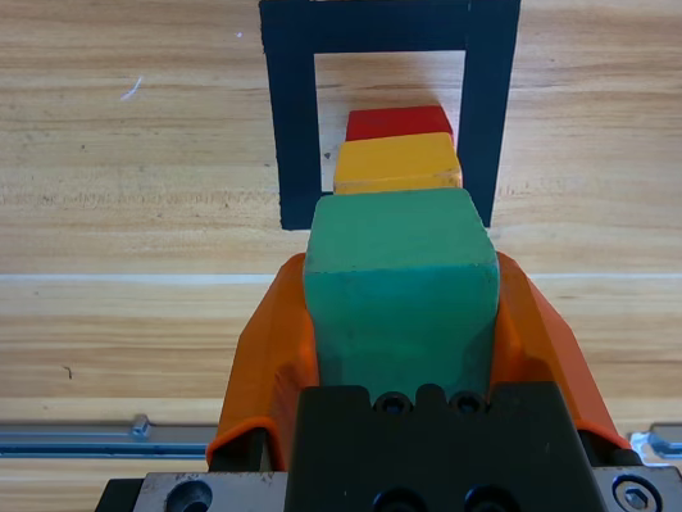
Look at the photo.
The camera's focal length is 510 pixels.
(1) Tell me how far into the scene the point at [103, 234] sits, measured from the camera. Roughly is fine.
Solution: 10 inches
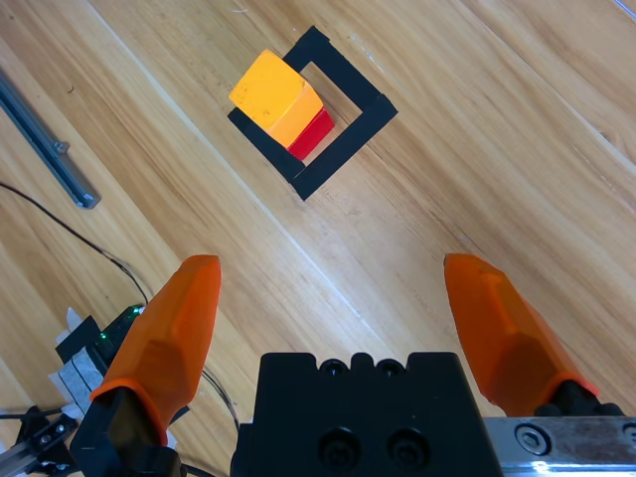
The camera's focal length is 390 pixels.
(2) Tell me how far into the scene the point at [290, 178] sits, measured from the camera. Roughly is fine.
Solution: 13 inches
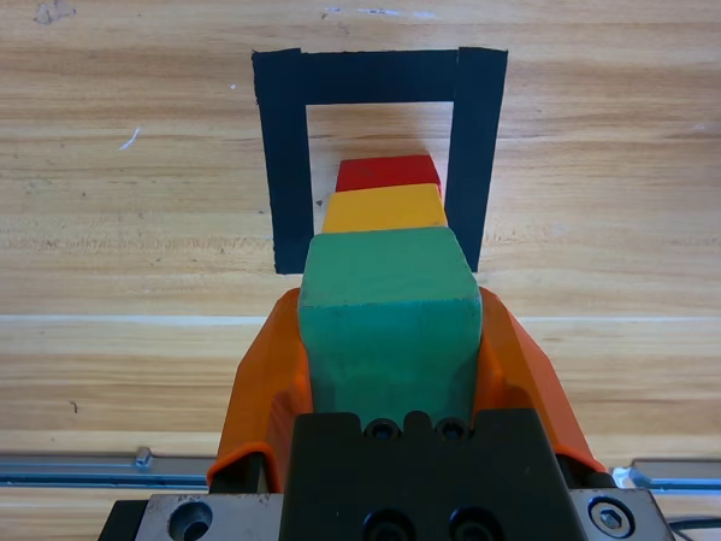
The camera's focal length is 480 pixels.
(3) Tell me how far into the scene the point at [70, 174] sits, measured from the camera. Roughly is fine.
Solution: 9 inches
